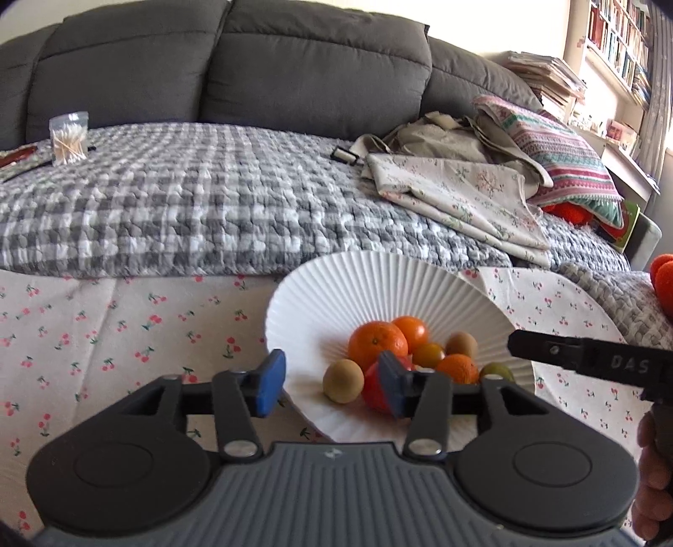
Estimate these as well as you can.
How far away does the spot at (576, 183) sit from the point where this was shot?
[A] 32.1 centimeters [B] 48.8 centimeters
B

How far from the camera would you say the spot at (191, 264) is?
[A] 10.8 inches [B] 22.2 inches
A

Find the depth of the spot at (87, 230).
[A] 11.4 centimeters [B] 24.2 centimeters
B

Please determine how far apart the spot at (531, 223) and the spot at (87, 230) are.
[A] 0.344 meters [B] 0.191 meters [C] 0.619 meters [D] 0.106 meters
C

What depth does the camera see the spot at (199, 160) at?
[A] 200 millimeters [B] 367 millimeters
B

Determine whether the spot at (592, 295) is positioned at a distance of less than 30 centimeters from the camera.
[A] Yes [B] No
B

